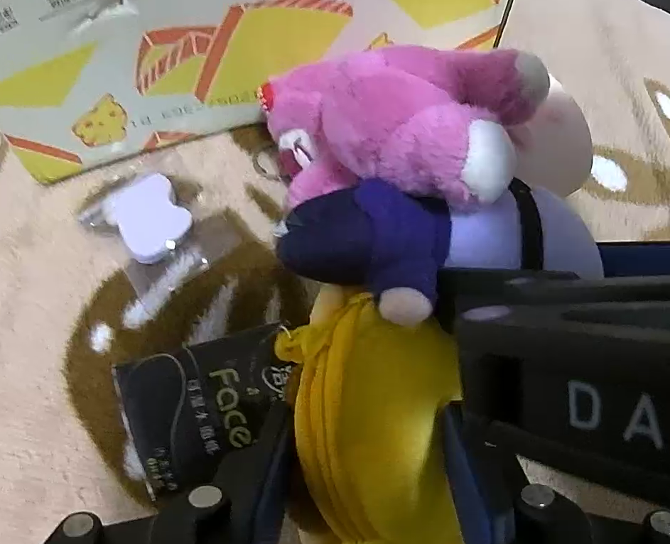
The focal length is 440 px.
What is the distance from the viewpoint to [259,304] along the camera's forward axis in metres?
0.171

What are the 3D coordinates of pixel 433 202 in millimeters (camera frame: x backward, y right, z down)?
(-119, 27, -19)

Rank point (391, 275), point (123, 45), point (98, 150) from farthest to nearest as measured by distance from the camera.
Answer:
point (98, 150)
point (123, 45)
point (391, 275)

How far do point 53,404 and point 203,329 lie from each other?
0.249 ft

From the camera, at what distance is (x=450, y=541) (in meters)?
0.094

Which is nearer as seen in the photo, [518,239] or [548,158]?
[518,239]

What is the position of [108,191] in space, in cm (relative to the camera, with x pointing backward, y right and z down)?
(-19.1, -11.1, -4.0)

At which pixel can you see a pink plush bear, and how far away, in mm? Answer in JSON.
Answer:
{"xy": [411, 137], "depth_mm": 107}

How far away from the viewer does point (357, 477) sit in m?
0.092

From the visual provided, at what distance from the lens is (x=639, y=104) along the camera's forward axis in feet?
0.785

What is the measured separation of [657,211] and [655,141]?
6.4 centimetres

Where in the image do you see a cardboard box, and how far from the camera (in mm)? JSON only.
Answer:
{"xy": [234, 30], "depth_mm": 154}

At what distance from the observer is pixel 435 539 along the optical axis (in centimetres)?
9.2

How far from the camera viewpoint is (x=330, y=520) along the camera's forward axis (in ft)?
0.307

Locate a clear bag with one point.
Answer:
(149, 223)

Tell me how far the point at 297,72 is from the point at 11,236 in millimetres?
169

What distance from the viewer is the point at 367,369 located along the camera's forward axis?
0.341 ft

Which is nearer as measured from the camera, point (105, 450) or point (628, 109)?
point (105, 450)

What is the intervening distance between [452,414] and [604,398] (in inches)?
2.50

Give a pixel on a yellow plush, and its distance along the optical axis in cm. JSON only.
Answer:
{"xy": [376, 442], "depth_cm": 9.6}

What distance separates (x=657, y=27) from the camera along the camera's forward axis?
1.043ft
